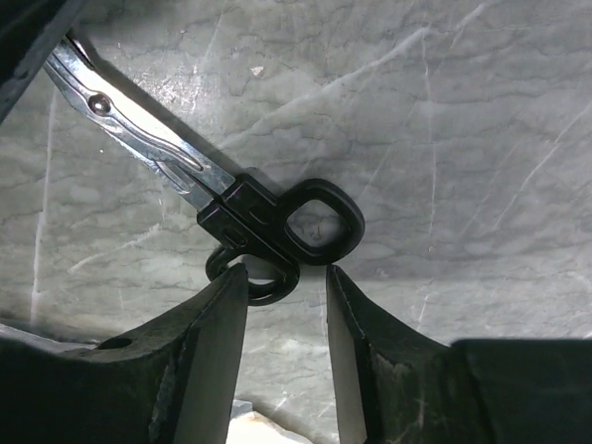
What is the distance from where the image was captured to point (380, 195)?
13.3cm

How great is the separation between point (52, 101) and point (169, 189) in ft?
0.137

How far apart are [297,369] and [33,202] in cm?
13.3

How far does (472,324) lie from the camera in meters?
0.170

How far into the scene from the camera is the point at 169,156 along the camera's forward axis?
125 mm

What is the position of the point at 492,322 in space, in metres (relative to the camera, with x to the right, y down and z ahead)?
(0.086, 0.044, 0.169)

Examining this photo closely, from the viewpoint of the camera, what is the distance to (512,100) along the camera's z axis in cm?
11.4

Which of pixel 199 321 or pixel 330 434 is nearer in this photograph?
pixel 199 321

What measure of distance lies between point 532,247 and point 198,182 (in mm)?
125

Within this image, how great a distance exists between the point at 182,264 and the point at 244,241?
0.030m

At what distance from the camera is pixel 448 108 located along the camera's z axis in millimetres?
115

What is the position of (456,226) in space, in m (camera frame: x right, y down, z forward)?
(0.058, 0.002, 0.140)

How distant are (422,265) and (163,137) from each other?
0.342 feet

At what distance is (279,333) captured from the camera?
17.5 centimetres

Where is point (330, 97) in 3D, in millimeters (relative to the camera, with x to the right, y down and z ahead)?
(10, -36, 114)

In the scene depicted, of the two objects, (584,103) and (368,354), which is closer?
(368,354)

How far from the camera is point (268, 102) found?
0.115 m

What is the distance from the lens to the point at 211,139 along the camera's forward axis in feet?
0.399

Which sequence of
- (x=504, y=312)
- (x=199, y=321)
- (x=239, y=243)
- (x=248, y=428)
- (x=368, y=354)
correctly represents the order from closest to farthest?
1. (x=368, y=354)
2. (x=199, y=321)
3. (x=239, y=243)
4. (x=504, y=312)
5. (x=248, y=428)

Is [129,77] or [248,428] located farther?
[248,428]

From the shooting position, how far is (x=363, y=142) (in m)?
0.122

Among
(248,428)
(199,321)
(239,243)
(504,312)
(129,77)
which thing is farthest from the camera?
(248,428)
